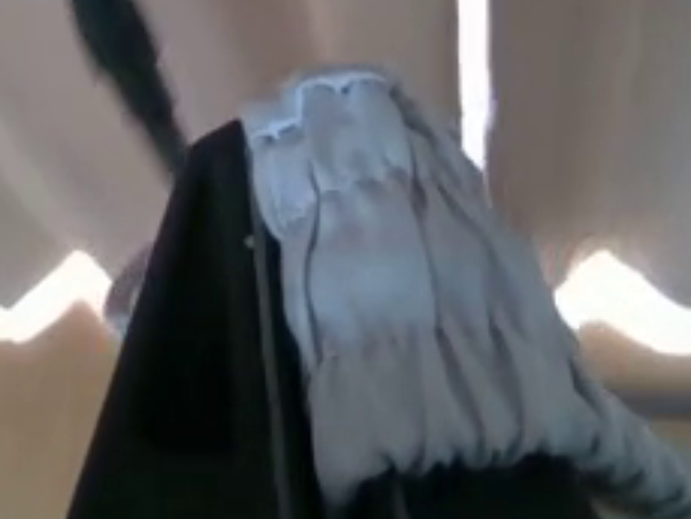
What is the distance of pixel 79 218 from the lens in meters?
1.03

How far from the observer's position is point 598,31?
74.0cm

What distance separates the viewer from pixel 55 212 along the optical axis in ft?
3.35

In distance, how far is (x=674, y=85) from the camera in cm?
79.9

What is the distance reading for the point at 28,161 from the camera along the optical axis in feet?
3.00

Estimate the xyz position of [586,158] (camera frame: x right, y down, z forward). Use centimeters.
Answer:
(20.7, -9.2, 90.3)

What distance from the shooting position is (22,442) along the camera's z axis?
138.4 centimetres

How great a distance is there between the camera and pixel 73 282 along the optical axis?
126.9 centimetres

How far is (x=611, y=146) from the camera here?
2.922ft

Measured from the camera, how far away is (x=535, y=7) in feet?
2.31

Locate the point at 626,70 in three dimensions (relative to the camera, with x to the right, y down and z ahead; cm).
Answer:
(21.0, -14.7, 78.5)
